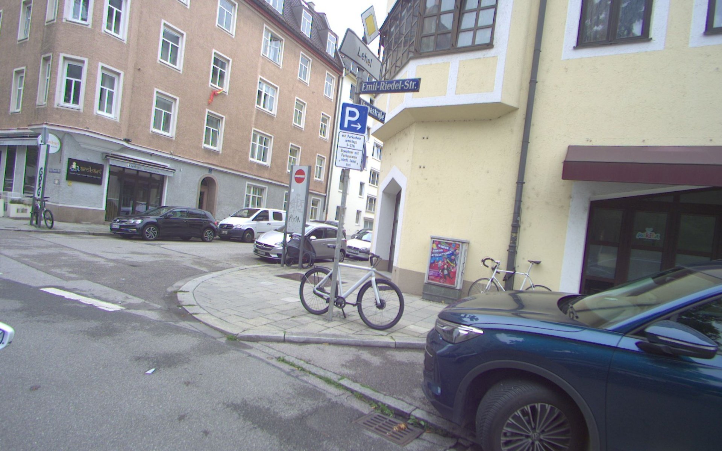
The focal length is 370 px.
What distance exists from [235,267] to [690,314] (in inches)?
403

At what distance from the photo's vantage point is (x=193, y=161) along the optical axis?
68.0ft

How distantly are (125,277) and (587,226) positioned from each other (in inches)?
354

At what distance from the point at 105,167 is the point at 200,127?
5.53m

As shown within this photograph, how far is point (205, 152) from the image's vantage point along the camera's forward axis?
21.5 meters

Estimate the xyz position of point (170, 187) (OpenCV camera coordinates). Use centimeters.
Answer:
(-1034, -250, 1992)

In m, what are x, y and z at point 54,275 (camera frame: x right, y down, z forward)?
(-5.69, 0.71, 6.86)

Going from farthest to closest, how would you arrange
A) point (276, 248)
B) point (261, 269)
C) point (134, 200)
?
point (134, 200)
point (276, 248)
point (261, 269)

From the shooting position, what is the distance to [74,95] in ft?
52.1

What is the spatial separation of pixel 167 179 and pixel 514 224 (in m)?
18.4

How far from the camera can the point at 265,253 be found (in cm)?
1235

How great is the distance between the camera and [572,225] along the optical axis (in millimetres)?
6980

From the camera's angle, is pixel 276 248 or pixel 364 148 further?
pixel 276 248

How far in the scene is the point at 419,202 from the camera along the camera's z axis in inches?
334

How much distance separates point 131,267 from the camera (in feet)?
28.4

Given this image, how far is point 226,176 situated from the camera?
2302cm

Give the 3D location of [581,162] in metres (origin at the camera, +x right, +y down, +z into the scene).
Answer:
(3.67, -1.18, 6.24)

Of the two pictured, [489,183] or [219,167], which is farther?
[219,167]

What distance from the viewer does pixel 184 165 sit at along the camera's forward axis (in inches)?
806

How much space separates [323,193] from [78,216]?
18041mm

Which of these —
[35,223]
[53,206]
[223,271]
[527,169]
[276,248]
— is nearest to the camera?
[527,169]

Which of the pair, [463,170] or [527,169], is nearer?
[527,169]

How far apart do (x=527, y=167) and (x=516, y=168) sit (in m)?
0.21
